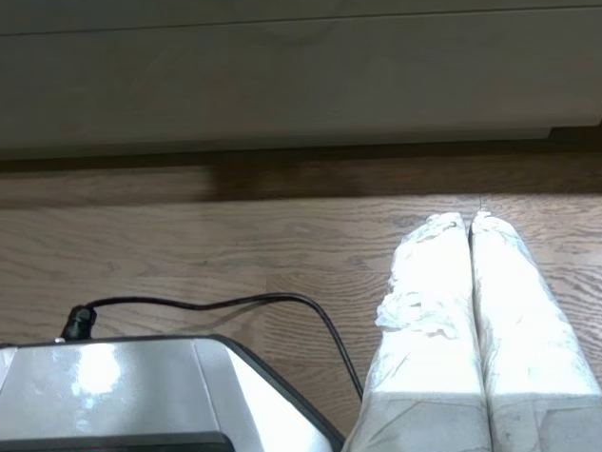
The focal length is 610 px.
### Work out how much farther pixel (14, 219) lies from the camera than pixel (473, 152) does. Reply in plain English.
It's 5.6 inches farther away.

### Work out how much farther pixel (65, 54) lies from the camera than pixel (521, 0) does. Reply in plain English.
It's 5.9 inches farther away.

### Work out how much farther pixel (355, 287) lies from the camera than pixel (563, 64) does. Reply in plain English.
It's 9.4 inches farther away.

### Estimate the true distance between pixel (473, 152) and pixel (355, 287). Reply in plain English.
Approximately 10.2 inches.

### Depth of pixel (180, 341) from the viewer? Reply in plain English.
Pixel (180, 341) sits about 24.6 inches away.

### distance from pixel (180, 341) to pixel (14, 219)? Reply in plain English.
Around 20.0 inches, point to point.

